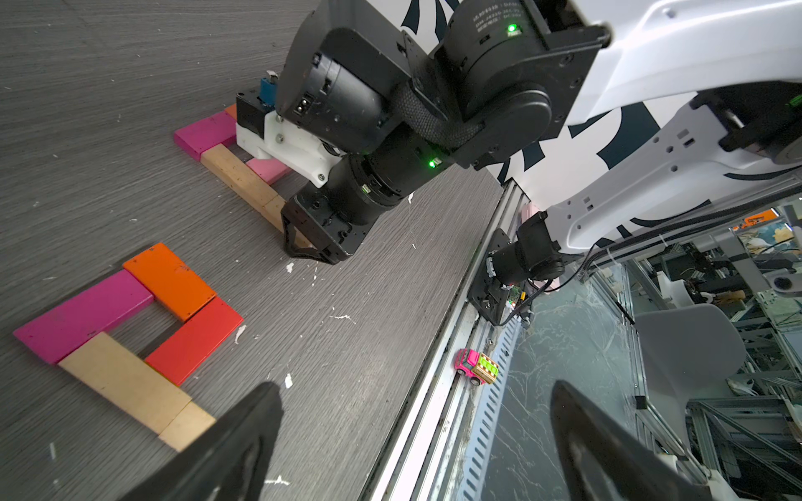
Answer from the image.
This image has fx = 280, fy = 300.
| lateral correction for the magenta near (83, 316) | 22.3 cm left |
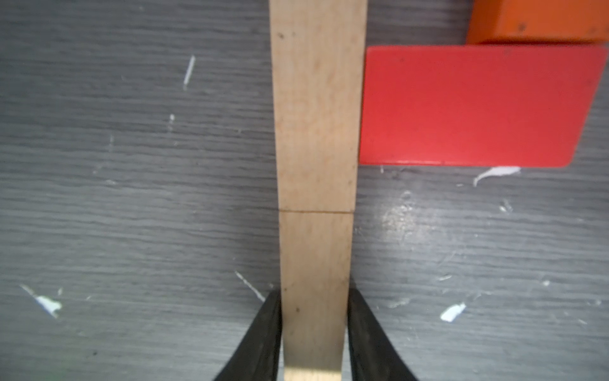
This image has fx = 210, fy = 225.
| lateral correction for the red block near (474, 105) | 4.1 cm right |
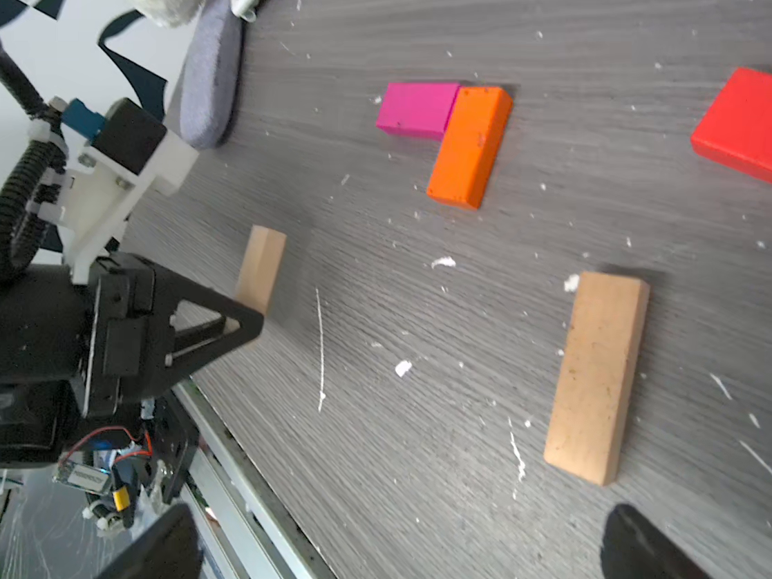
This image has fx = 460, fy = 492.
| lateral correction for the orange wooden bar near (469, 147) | 3.0 cm right |
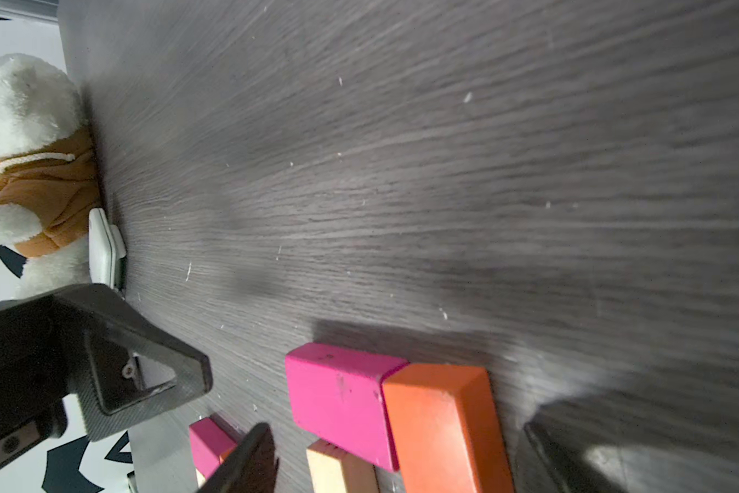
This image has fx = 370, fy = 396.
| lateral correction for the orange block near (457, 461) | 1.3 cm right |
